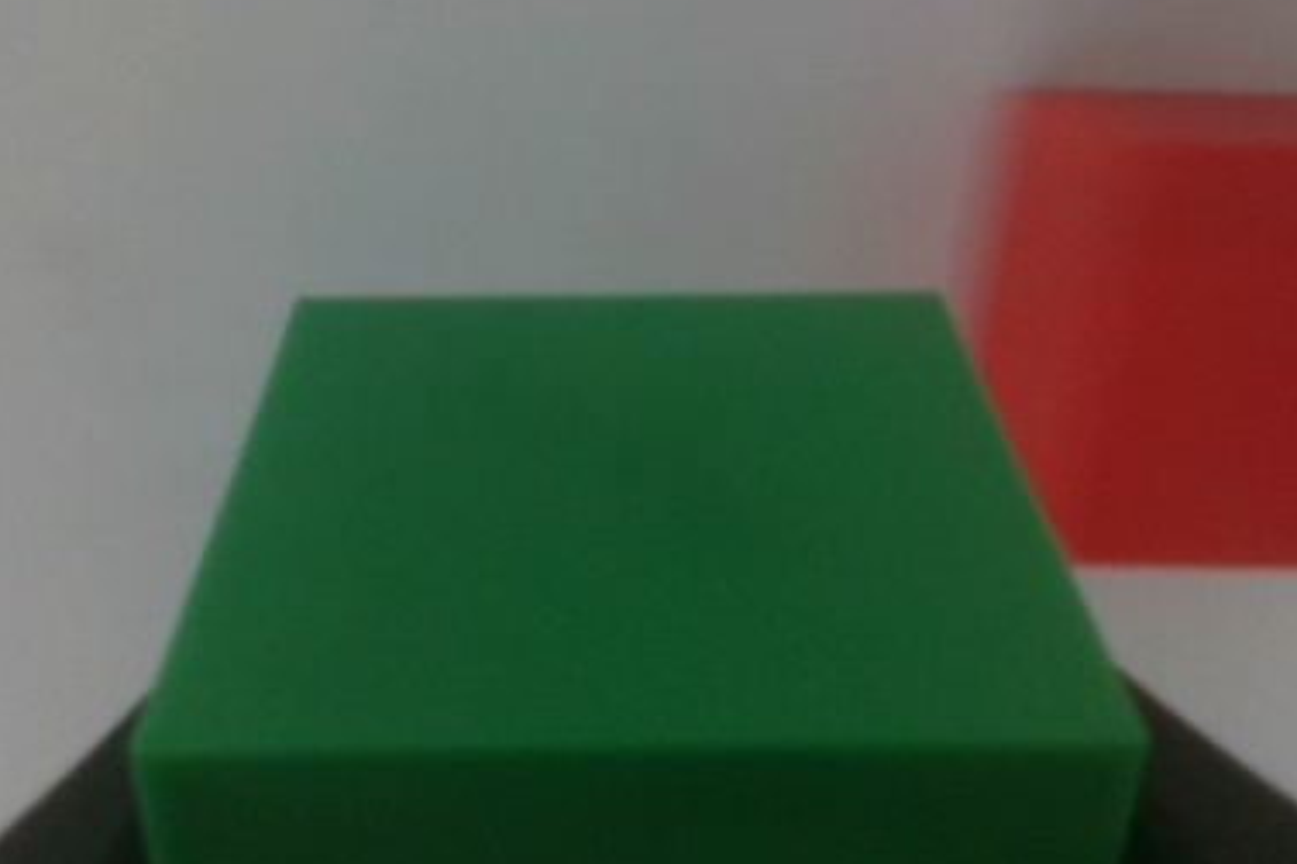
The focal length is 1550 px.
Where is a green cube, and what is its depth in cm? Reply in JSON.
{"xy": [638, 686], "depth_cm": 9.4}
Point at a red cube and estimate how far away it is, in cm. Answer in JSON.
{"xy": [1257, 253], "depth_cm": 16.2}
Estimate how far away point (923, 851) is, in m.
0.092
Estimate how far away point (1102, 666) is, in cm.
9.7
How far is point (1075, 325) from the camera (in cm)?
17.2
